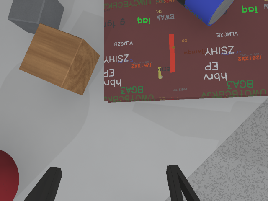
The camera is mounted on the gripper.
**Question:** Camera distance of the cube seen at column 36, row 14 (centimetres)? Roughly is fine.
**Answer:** roughly 20 cm

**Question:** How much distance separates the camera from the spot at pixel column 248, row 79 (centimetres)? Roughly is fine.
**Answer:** roughly 18 cm

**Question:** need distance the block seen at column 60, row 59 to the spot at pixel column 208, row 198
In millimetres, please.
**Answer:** roughly 161 mm

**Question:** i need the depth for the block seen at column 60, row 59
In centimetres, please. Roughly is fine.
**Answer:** roughly 18 cm

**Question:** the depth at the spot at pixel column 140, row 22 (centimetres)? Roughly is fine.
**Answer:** roughly 20 cm

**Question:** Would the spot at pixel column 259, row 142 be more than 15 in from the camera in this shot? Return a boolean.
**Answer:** false

